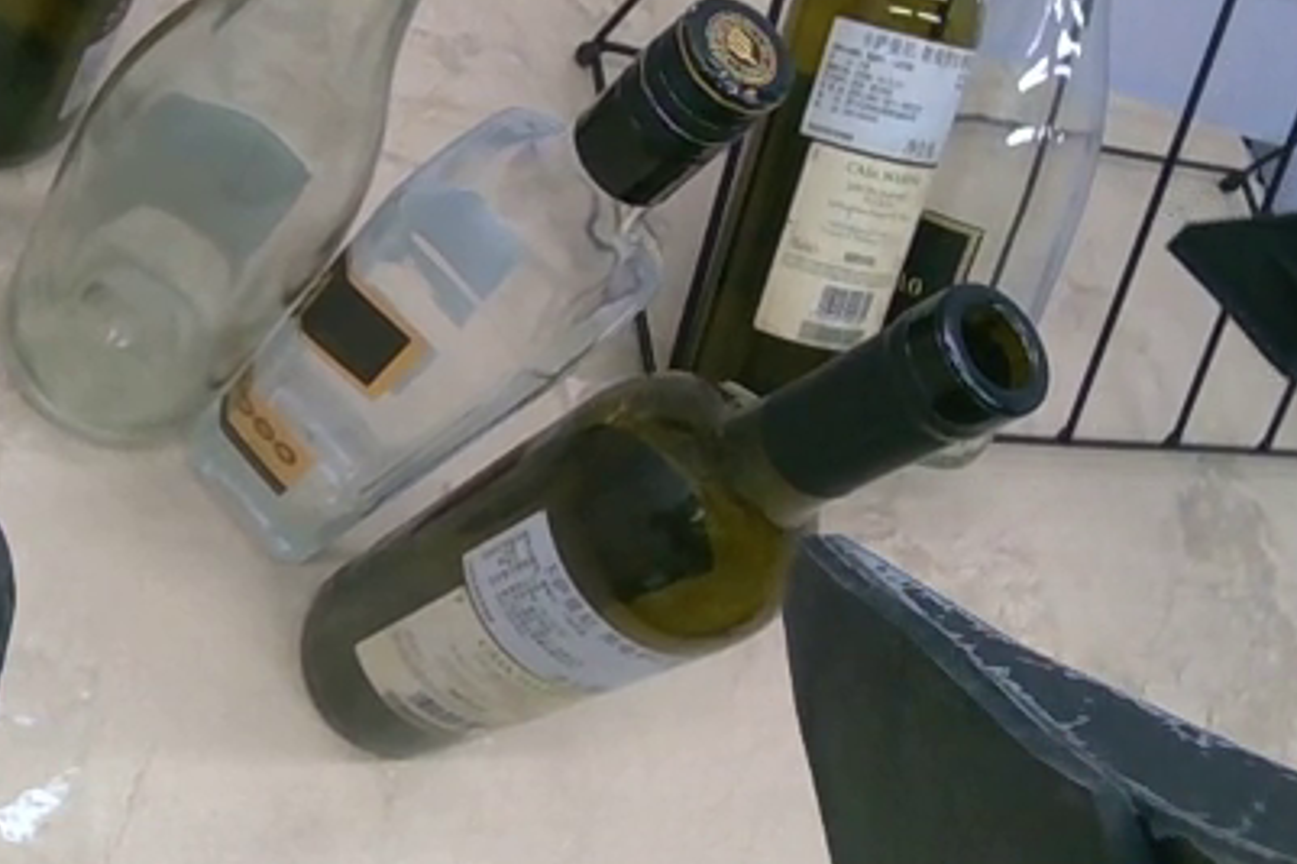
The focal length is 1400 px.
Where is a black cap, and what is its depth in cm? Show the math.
Pixel: (706, 76)
Edge pixels: (589, 174), (769, 27)
Apparent size = sqrt((769 - 589)**2 + (174 - 27)**2) = 232 px
Actual size ~ 5.4 cm
Distance = focal length * actual size / apparent size = 1400 * 5.4 / 232 = 32.6 cm
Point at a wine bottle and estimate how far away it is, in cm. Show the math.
Pixel: (583, 574)
Edge pixels: (623, 381), (723, 645)
Apparent size = sqrt((723 - 623)**2 + (645 - 381)**2) = 282 px
Actual size ~ 7.0 cm
Distance = focal length * actual size / apparent size = 1400 * 7.0 / 282 = 34.8 cm
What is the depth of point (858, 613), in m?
0.12
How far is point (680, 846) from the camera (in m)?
0.53
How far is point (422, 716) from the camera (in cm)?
44.3
